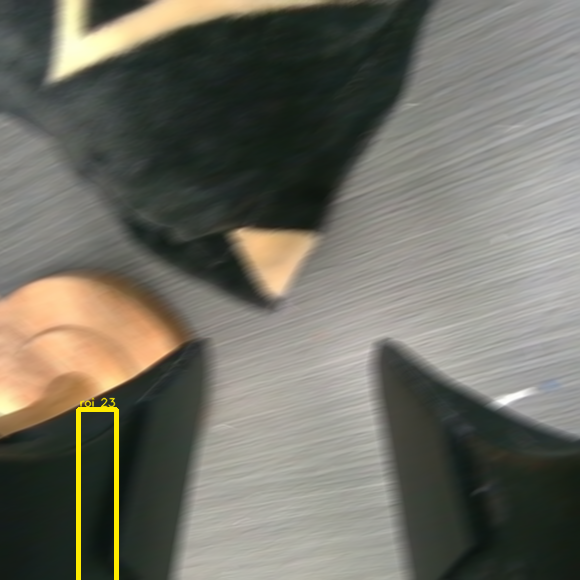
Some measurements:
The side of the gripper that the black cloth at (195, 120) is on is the left.
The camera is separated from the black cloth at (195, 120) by 177 mm.
